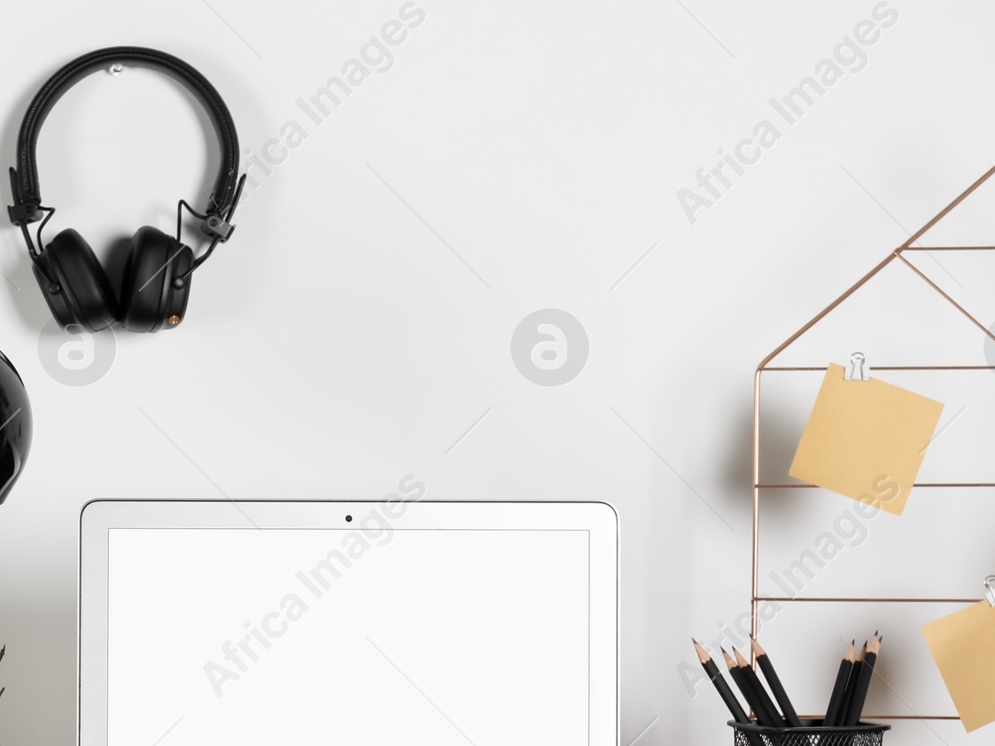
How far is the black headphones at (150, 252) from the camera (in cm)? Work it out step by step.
Endpoints: (126, 46), (126, 328)
Actual size ≈ 24.5 cm
Apparent size = 328 - 46 = 282 px
Focal length ≈ 1640 px
Distance from the camera = focal length × actual size / apparent size = 1640 × 24.5 / 282 = 142.5 cm
